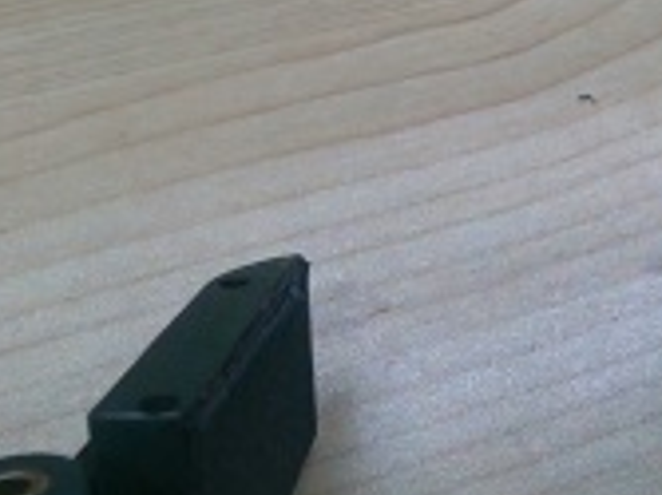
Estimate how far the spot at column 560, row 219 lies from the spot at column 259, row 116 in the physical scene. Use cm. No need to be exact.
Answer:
approx 5 centimetres
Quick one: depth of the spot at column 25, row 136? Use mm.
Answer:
The spot at column 25, row 136 sits about 142 millimetres away.
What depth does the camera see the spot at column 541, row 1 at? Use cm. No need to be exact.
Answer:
14 centimetres, roughly.
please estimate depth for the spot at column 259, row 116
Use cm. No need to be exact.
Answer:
14 centimetres or so.
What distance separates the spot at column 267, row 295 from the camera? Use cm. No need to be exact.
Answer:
About 9 centimetres from the camera.
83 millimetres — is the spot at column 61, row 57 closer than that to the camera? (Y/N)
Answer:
N
